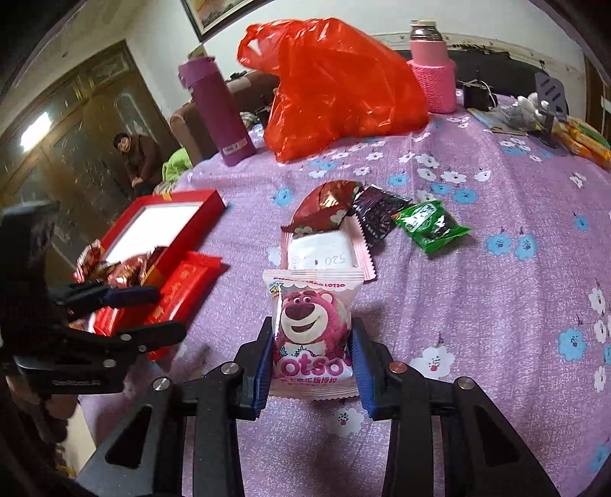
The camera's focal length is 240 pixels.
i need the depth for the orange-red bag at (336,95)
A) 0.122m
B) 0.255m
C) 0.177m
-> B
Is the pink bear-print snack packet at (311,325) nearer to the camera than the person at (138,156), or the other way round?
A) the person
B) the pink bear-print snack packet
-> B
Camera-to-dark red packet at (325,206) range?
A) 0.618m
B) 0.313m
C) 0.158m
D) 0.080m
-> C
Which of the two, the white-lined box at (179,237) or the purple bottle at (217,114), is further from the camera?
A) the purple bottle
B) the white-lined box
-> A
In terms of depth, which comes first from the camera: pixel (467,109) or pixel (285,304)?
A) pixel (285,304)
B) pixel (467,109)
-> A
